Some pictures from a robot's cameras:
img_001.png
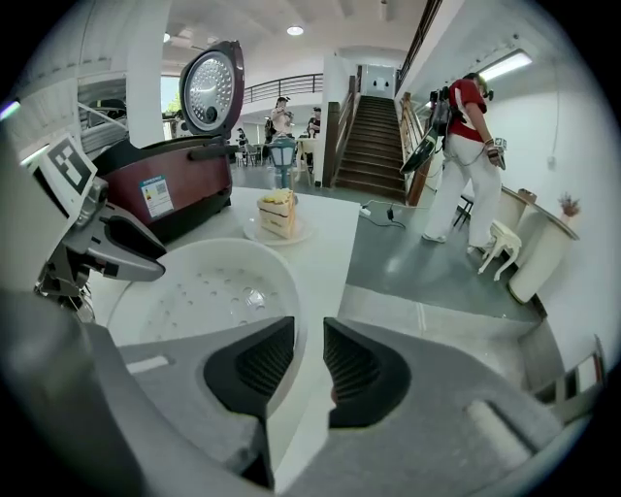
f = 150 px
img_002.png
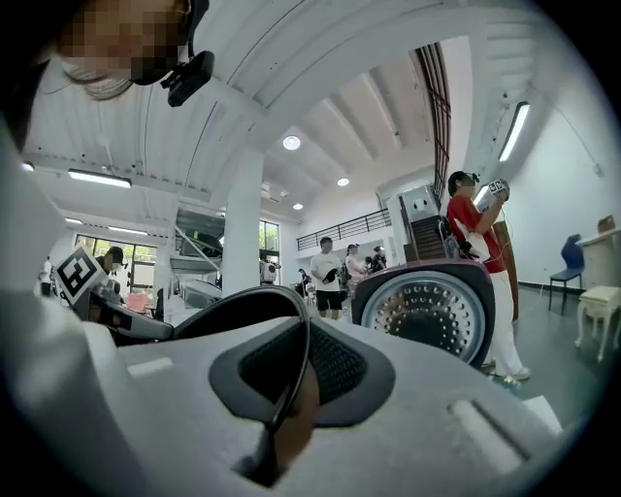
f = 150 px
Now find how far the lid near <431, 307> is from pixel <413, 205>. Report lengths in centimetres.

613.9

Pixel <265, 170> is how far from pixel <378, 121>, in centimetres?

451.7

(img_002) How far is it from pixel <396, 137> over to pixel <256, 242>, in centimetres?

612.9

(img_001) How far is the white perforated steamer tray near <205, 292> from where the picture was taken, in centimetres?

16.7

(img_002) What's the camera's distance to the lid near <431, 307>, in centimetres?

20.0

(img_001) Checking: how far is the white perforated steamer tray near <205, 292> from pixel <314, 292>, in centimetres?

14.7

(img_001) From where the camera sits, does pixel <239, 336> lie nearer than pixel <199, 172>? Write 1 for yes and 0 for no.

1

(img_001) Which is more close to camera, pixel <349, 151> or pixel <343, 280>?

pixel <343, 280>

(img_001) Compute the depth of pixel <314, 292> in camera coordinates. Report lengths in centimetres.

18.8

